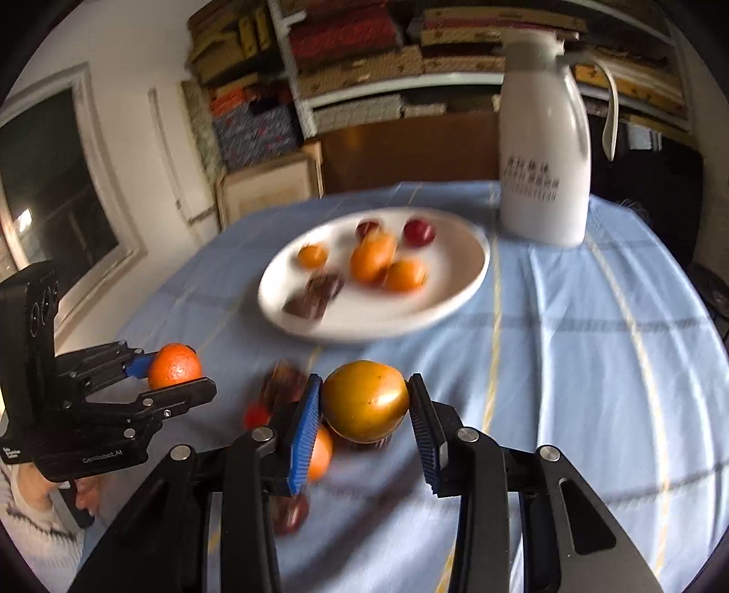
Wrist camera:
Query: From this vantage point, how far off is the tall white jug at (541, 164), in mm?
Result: Approximately 253 mm.
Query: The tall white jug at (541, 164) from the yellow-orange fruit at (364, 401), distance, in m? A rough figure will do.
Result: Approximately 0.33 m.
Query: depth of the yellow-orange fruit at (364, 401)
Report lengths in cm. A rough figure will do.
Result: Approximately 10 cm.
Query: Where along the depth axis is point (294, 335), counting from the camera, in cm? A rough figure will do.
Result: Approximately 28 cm.
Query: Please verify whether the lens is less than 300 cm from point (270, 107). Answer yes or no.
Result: Yes.
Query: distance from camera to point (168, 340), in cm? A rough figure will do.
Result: Approximately 32 cm.
